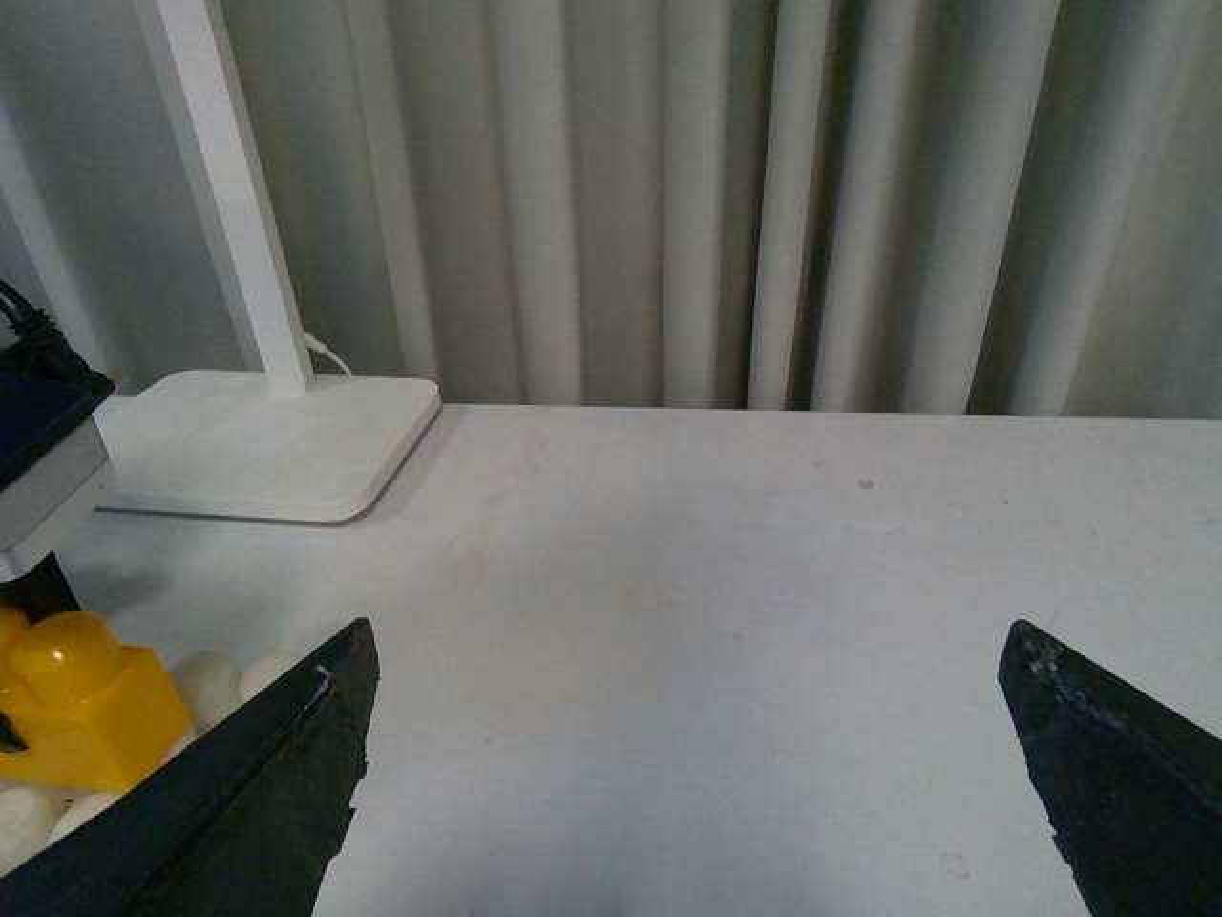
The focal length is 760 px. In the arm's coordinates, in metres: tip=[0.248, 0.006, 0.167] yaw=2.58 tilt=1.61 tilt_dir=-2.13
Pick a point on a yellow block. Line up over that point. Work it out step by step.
Yellow block: pixel (96, 707)
Spot straight below the gripper: below the image
Error right in the image ≈ -0.164 m
Error up in the image ≈ 0.084 m
Image right, in the arm's axes = (cos(yaw), sin(yaw)) = (cos(2.58), sin(2.58)) = (-0.846, 0.533)
Image up, in the arm's axes = (-sin(yaw), cos(yaw)) = (-0.533, -0.846)
Move = error right * image right + error up * image up = -0.164 * (-0.846, 0.533) + 0.084 * (-0.533, -0.846) = (0.094, -0.158) m
Goal = tip + move = (0.248, 0.006) + (0.094, -0.158) = (0.342, -0.152) m
Length of the move = sqrt(0.094^2 + (-0.158)^2) = 0.184 m
Lined up before moving (within 0.02 m)? 0.184 >= 0.02, so no
